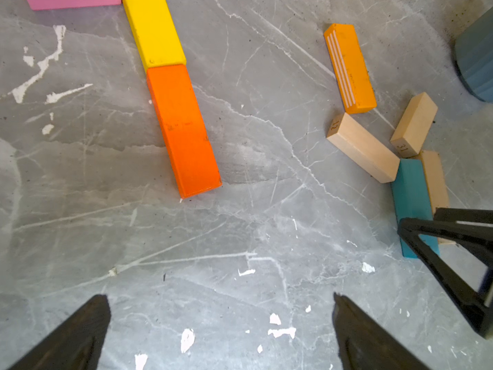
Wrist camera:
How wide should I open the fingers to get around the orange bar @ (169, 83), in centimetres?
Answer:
3.0cm.
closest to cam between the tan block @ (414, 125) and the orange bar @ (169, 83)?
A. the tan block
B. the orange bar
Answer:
B
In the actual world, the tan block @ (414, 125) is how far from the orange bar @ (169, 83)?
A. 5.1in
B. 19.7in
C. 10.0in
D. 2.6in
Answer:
C
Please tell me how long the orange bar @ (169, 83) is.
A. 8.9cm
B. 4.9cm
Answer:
A
